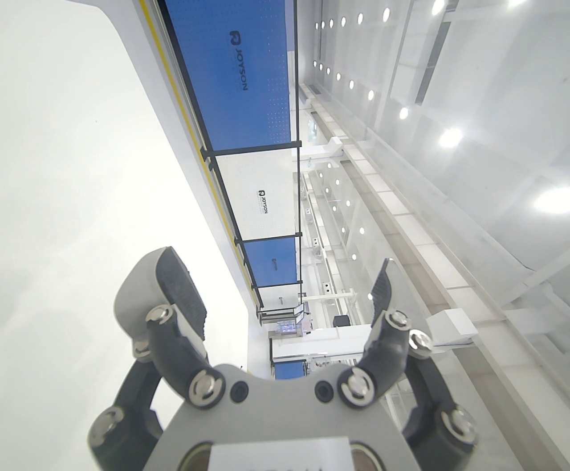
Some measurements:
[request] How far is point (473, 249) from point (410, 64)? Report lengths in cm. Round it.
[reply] It comes to 429 centimeters.
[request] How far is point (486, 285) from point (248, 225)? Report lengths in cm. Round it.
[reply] It comes to 397 centimeters.
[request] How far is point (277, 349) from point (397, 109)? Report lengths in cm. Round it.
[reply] It comes to 643 centimeters.
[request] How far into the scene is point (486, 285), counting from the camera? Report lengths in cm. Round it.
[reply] The camera is 324 centimeters from point (486, 285).
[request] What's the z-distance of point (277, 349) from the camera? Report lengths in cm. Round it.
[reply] I'd estimate 435 centimeters.
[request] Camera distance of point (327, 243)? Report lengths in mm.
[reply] About 6664 millimeters from the camera.
